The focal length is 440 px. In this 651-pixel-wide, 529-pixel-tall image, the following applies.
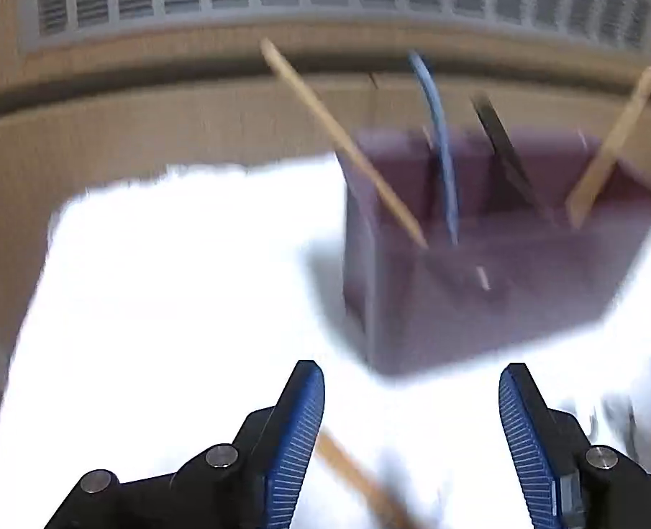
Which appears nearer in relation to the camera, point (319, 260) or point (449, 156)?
point (449, 156)

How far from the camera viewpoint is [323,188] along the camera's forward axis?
1.217 feet

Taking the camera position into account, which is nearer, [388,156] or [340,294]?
[388,156]

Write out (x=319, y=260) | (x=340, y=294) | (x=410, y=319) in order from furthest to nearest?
(x=319, y=260) > (x=340, y=294) > (x=410, y=319)

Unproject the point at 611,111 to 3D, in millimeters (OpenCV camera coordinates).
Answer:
(295, -164, 375)

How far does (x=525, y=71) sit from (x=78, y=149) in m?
0.41

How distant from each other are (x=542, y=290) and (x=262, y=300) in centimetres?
17.2

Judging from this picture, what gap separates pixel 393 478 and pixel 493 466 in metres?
0.05

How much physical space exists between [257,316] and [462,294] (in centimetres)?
13.3

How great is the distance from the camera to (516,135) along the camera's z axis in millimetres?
248

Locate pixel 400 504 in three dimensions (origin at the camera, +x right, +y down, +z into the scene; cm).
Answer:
(3.1, 11.5, 18.8)

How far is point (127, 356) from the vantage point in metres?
0.25

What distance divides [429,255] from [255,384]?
0.12 m

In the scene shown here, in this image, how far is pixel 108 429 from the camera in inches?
8.39

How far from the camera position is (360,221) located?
0.20m

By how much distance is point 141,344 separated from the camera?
0.840ft

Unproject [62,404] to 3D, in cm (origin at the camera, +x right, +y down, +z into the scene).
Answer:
(-16.1, 8.1, 22.1)

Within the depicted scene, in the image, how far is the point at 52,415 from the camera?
0.21 meters

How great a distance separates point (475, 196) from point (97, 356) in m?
0.25

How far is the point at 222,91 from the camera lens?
1.112 feet

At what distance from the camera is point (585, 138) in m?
0.26

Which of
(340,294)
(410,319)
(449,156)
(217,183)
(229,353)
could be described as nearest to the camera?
(410,319)

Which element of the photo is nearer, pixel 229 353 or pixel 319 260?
pixel 229 353
